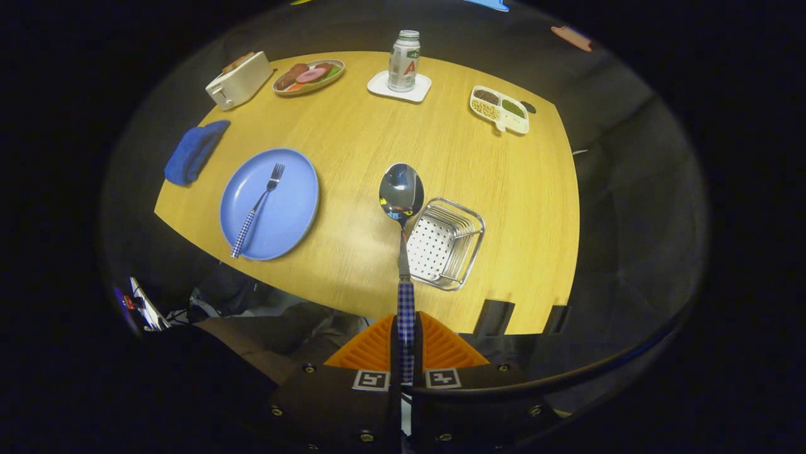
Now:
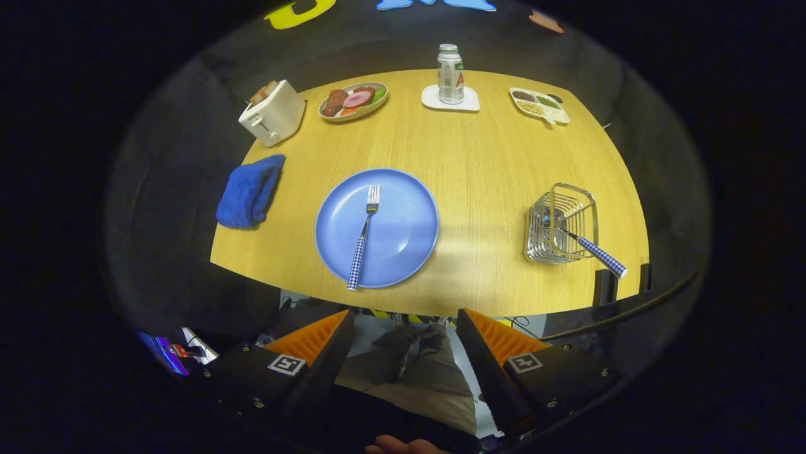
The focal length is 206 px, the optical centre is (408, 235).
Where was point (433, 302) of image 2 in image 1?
[302, 285]
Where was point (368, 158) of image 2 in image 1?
[288, 135]
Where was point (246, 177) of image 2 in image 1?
[191, 140]
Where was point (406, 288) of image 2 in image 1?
[281, 266]
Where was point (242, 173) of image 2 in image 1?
[190, 136]
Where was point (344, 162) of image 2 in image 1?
[269, 137]
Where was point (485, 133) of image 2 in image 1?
[413, 126]
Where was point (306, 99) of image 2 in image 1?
[276, 68]
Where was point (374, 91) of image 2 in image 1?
[332, 69]
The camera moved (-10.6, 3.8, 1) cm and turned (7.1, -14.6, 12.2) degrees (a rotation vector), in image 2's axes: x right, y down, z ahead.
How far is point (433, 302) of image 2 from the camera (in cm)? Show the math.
Same point in image 1: (302, 285)
Lens distortion: too large to triangulate
Depth ≈ 28.8 cm
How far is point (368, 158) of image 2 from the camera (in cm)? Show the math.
Same point in image 1: (288, 135)
Lens distortion: too large to triangulate
Depth ≈ 38.4 cm
